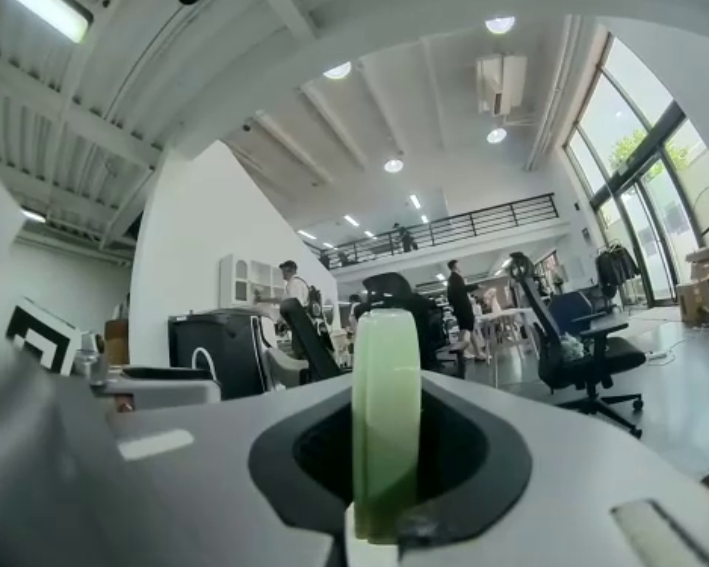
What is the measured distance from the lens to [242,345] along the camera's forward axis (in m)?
1.479

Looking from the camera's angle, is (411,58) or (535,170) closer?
(411,58)

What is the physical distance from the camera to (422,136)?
5.402 m

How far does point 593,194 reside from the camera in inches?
120.21

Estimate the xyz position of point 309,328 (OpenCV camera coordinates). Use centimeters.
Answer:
(-14.3, 14.2, 72.2)

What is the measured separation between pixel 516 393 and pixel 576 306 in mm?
929

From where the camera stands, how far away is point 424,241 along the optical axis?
6.339m

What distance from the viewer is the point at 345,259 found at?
747.8 centimetres

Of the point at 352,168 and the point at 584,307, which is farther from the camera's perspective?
the point at 352,168

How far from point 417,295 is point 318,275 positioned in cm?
377.4

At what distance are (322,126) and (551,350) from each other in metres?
6.555

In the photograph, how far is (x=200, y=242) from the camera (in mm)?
2494

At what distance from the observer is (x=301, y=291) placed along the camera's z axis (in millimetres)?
2867

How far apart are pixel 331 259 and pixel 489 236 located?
510.5cm

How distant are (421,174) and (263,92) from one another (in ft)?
19.822

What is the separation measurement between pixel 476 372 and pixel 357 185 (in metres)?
6.483

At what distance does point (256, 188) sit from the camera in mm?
3472

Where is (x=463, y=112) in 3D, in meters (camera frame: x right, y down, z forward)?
(2.609, -4.304, 4.318)

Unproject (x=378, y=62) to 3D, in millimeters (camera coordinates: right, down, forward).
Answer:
(293, -4450, 3368)

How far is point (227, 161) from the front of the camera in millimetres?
2928

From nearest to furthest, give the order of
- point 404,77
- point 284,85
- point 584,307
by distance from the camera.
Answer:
point 284,85
point 584,307
point 404,77

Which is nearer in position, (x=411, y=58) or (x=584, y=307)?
(x=584, y=307)

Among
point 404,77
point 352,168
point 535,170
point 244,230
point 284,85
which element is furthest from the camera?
point 352,168
